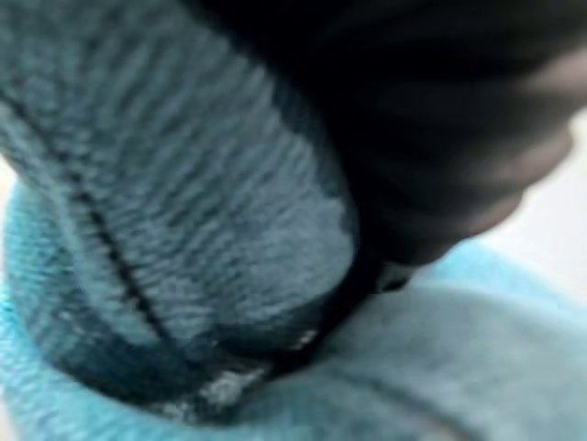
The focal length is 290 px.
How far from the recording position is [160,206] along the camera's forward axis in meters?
0.062

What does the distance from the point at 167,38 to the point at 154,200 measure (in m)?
0.030

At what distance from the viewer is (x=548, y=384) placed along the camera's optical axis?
6.9cm

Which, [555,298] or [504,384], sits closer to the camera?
[504,384]

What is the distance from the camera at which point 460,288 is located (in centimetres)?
9.2

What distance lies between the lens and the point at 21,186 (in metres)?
0.070

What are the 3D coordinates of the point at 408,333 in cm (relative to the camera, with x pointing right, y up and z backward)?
(3.1, -2.8, -8.3)

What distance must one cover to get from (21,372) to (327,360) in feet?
0.279

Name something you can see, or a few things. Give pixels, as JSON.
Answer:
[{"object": "blue ribbed fabric", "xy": [183, 231]}]

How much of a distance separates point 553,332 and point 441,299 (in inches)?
1.12

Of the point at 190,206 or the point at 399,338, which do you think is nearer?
the point at 190,206

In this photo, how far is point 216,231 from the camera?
0.066m

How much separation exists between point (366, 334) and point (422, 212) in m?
0.042

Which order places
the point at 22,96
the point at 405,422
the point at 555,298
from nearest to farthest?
the point at 22,96 → the point at 405,422 → the point at 555,298

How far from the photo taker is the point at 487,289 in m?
0.092

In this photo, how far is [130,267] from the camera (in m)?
0.072

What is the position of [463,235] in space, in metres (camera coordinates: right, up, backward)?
(0.039, 0.000, -0.069)

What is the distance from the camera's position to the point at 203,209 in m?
0.063
